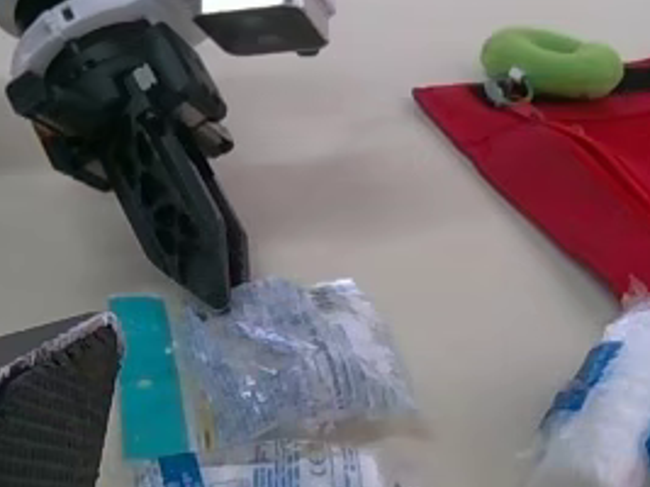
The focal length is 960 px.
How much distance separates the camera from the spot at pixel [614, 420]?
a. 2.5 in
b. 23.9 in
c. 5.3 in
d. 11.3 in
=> d
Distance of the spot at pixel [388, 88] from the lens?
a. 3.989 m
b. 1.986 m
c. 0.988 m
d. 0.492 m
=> d
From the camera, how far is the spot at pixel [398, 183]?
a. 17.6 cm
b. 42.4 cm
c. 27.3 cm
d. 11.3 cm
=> b
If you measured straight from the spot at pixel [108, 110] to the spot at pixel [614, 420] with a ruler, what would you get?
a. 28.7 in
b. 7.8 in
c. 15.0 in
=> b
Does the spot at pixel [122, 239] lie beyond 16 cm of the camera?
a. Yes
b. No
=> a
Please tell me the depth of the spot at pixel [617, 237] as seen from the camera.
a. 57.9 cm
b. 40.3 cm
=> b
